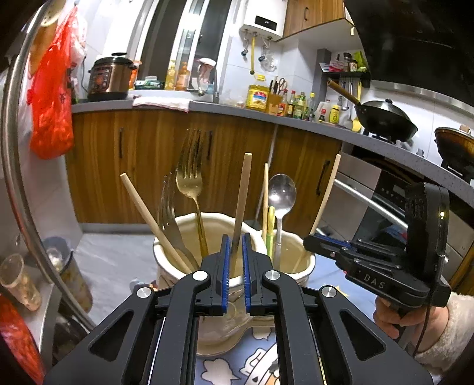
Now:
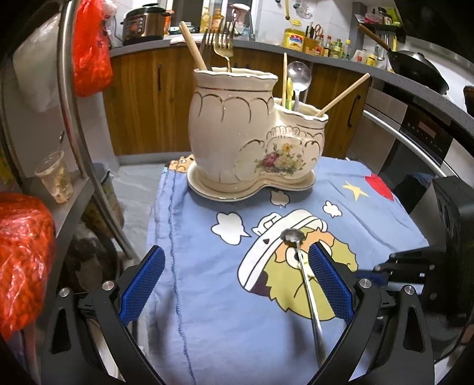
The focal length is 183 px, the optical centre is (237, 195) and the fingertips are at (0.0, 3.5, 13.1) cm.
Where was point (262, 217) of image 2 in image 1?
[248, 357]
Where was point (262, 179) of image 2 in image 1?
[245, 325]
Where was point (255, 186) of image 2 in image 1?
[237, 332]
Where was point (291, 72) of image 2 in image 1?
[274, 198]
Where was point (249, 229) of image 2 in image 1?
[237, 371]
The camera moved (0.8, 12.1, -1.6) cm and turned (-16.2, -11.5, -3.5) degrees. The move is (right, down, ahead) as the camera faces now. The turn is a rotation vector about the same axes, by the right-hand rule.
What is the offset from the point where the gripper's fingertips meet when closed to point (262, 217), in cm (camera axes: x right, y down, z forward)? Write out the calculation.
Match in image 1: (248, 357)
Lens distortion: too large to triangulate
Estimated depth ≈ 21.8 cm
Right of the camera = (x - centre x) × depth / focal length = (262 - 237) × 21.8 / 183 = 3.0 cm
Down from the camera = (y - centre y) × depth / focal length = (217 - 195) × 21.8 / 183 = 2.6 cm
Offset = (right, down, depth) - fingertips = (3.0, 2.6, 21.8) - (0.0, 3.5, 13.1) = (3.0, -0.9, 8.7) cm
Would closing now pinch that exact spot? no
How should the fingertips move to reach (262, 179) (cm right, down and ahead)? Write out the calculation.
Match in image 1: (245, 325)
Lens distortion: too large to triangulate
Estimated depth ≈ 23.1 cm
Right of the camera = (x - centre x) × depth / focal length = (262 - 237) × 23.1 / 183 = 3.2 cm
Down from the camera = (y - centre y) × depth / focal length = (179 - 195) × 23.1 / 183 = -2.0 cm
Offset = (right, down, depth) - fingertips = (3.2, -2.0, 23.1) - (0.0, 3.5, 13.1) = (3.2, -5.5, 10.0) cm
Would closing now pinch that exact spot? no
